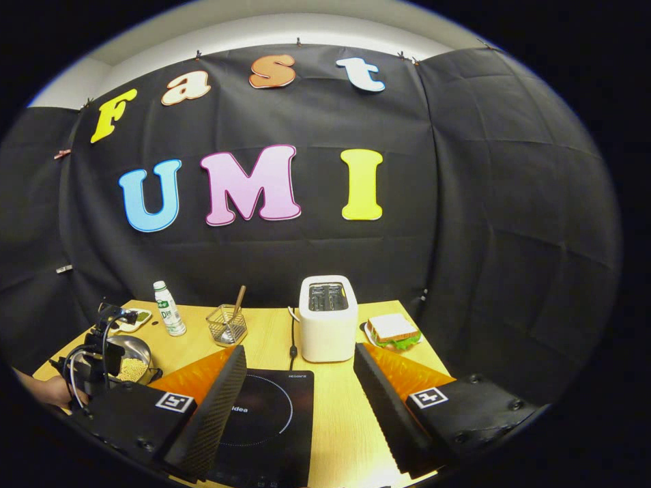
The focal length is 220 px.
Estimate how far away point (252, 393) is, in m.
0.321
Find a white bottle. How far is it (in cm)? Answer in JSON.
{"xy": [167, 306], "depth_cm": 55.7}
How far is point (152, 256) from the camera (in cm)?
80.7
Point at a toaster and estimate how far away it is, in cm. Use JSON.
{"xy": [327, 301], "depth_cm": 48.7}
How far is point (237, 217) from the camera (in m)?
0.803
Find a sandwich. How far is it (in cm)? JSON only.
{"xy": [392, 332], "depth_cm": 46.5}
